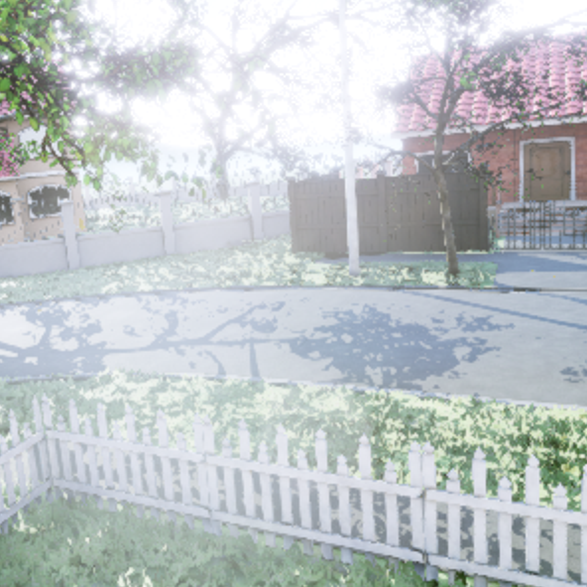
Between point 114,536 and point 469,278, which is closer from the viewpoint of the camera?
point 114,536

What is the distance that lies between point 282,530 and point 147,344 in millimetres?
7756

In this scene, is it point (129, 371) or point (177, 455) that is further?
point (129, 371)

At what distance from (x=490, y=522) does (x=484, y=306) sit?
340 inches

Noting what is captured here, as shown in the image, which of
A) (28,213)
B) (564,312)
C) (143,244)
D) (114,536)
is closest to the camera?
(114,536)

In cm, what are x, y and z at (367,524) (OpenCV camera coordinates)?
(60, 197, 565)

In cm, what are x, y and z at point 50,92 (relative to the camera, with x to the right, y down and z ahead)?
(-243, -201, 597)

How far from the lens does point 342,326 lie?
44.4 feet

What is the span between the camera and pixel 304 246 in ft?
71.5

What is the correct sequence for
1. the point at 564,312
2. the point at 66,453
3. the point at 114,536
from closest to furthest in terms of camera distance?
the point at 114,536 → the point at 66,453 → the point at 564,312

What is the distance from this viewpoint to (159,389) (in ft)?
34.3

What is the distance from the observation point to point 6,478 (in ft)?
20.5

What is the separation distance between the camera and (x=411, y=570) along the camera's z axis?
555cm

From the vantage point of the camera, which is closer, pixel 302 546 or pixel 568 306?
pixel 302 546

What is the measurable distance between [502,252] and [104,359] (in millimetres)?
12705

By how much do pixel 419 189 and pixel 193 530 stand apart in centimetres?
1559

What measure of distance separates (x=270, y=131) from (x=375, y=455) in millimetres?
3905

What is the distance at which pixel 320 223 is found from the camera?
2140 cm

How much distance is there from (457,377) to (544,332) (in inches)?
116

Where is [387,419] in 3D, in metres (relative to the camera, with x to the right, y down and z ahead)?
(1.20, 1.68, 8.87)

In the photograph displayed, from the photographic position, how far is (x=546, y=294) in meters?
15.3

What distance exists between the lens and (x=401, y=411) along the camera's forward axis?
30.1 feet

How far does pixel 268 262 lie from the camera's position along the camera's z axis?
21.0 metres
